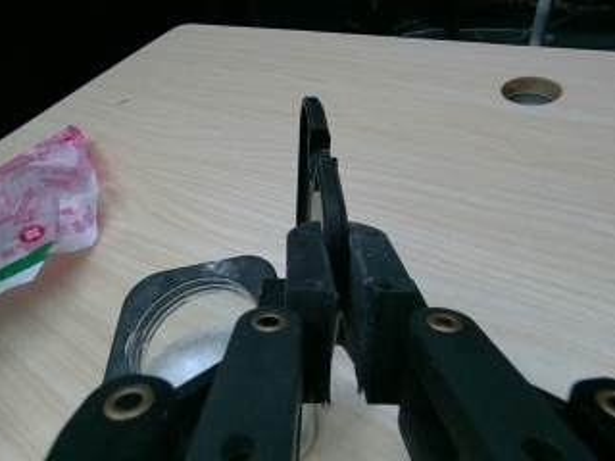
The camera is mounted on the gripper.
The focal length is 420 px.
In the comparison between the spot at pixel column 22, row 423 and the spot at pixel column 145, row 312, the closer to the camera is the spot at pixel column 145, row 312.
In this photo, of the spot at pixel column 383, row 250 and the spot at pixel column 206, row 110, the one closer to the camera is the spot at pixel column 383, row 250.
The vector from the spot at pixel column 477, row 169 to the spot at pixel column 206, row 110 has a length of thirty centimetres.
The distance between the lens and the spot at pixel column 360, row 400 is twenty-two centimetres.
Of the spot at pixel column 456, row 325 and the spot at pixel column 477, row 169, the more distant from the viewpoint is the spot at pixel column 477, row 169.
The spot at pixel column 22, row 423 and the spot at pixel column 360, row 400 sit about twenty centimetres from each other.
A string stretched from the spot at pixel column 145, row 312 to the spot at pixel column 456, row 325 would measure fifteen centimetres.
